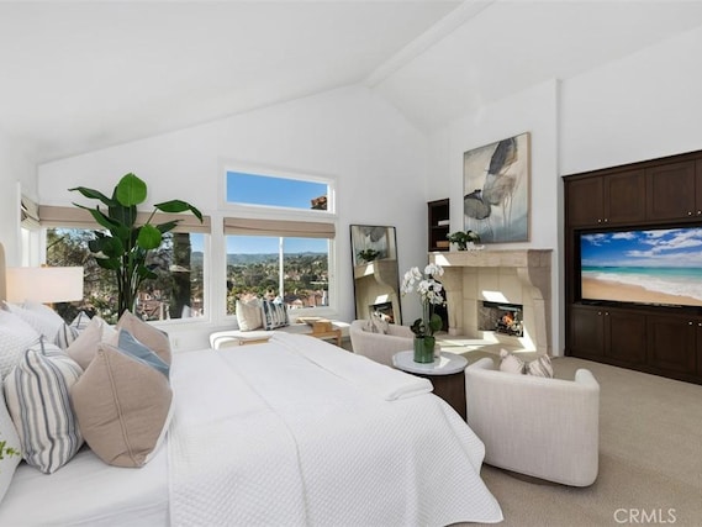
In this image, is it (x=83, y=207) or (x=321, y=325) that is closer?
(x=83, y=207)

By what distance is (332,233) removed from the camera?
570 cm

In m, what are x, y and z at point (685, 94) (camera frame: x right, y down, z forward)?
(3.28, -1.66, 3.77)

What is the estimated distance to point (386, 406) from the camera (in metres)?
1.71

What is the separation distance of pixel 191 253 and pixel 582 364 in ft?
15.5

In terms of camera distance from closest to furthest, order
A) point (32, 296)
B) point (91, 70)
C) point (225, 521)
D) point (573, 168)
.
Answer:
point (225, 521)
point (91, 70)
point (32, 296)
point (573, 168)

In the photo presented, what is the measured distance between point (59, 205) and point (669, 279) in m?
6.17

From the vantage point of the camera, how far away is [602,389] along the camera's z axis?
358 cm

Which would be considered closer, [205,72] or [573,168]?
[205,72]

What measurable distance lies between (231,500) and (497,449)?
151 cm

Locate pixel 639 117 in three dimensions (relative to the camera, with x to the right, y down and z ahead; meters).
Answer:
(3.07, -1.55, 4.11)

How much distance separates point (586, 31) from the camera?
408 centimetres

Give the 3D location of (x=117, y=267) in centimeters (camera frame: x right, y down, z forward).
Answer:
(-222, 3, 388)

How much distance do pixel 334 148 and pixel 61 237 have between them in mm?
3487

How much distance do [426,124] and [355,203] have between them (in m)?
1.88

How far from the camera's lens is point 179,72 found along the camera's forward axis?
2.73m

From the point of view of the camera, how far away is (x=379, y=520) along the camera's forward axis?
1.53 m

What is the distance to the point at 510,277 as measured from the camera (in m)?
5.45

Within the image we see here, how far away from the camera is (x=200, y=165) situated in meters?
4.80

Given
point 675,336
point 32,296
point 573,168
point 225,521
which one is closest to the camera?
point 225,521

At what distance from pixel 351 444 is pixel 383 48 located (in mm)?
4402

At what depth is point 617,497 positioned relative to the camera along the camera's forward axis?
6.46 feet

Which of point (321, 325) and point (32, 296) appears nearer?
point (32, 296)
